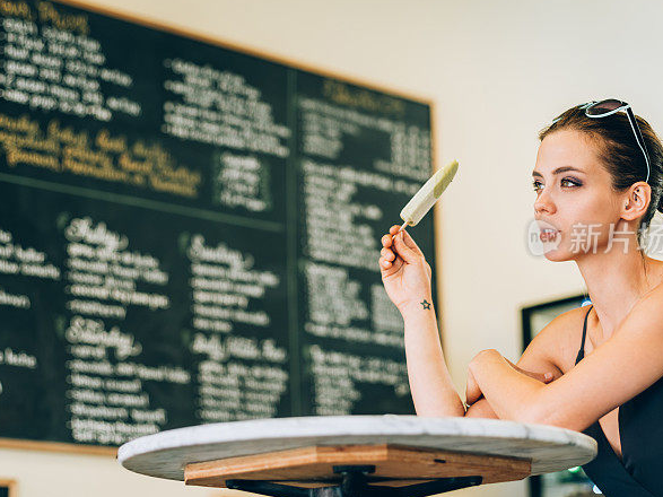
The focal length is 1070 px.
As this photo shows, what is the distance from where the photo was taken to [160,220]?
3220 mm

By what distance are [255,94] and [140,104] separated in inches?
17.1

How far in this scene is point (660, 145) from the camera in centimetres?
178

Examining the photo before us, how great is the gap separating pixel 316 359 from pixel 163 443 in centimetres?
222

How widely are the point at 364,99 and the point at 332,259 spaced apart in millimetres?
634

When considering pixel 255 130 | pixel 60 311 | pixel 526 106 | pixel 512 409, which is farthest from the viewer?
pixel 526 106

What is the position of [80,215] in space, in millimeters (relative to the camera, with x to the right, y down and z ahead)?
(-719, -96, 3062)

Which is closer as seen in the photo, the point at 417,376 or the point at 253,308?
the point at 417,376

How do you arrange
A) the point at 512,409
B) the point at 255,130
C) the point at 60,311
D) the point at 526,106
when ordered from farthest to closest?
the point at 526,106 > the point at 255,130 > the point at 60,311 > the point at 512,409

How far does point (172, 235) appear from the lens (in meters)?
3.23

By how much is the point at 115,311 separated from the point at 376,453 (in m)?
2.00

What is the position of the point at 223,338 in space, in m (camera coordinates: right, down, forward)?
(-0.33, 0.27, 3.25)

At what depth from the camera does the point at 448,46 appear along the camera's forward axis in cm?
410

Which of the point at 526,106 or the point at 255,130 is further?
the point at 526,106

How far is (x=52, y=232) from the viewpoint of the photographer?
300 cm

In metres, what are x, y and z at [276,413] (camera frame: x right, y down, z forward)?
(-0.17, 0.51, 3.30)

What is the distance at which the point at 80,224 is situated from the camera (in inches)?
120

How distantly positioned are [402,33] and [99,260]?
156 cm

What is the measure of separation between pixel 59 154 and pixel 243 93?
2.30 feet

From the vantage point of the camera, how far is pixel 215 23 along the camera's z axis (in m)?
3.53

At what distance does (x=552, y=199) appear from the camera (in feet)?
5.56

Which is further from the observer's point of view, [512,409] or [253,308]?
[253,308]

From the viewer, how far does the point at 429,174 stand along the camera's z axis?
3.90 metres
